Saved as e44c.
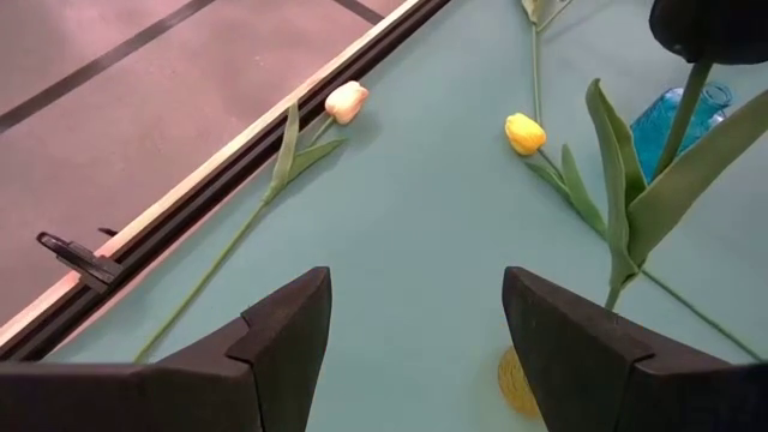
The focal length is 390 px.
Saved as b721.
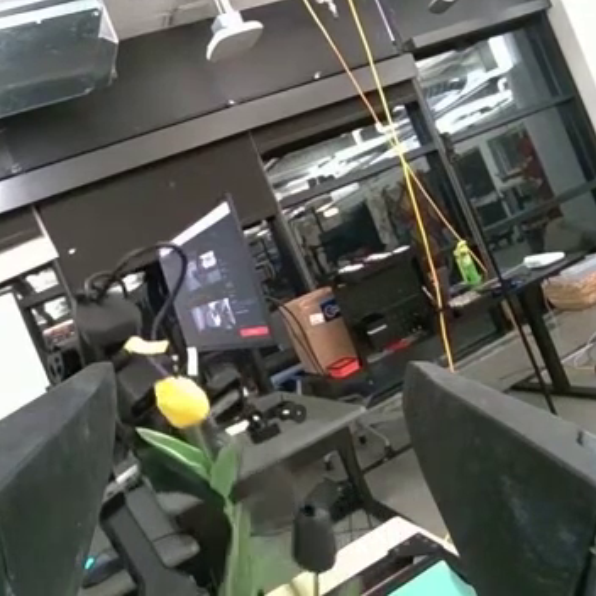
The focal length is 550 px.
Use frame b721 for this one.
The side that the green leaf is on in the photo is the left.
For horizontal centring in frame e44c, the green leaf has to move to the left.
